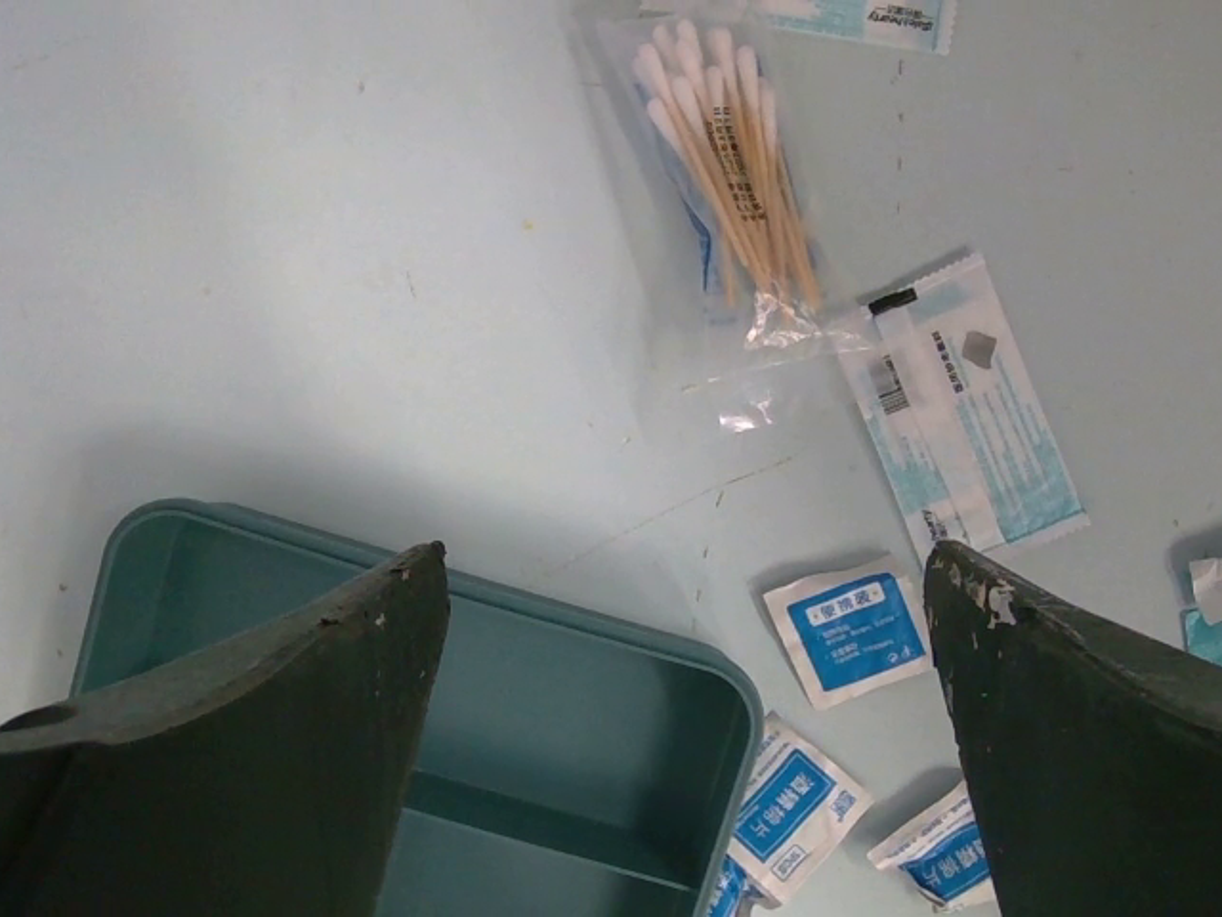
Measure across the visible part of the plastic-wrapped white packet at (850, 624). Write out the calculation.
Physical span ≈ 4.5 cm
Edges: (832, 574), (874, 688)
Span in the image = √((874 − 832)² + (688 − 574)²) = 121 px
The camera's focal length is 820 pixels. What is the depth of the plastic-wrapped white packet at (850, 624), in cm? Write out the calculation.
Distance = focal length × physical span ÷ span in the image = 820 × 4.5 ÷ 121 = 30.5 cm
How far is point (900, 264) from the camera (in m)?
0.280
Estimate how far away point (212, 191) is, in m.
0.273
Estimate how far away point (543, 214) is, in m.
0.276
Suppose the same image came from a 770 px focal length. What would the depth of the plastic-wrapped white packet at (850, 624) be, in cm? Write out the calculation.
Distance = focal length × physical span ÷ span in the image = 770 × 4.5 ÷ 121 = 28.6 cm
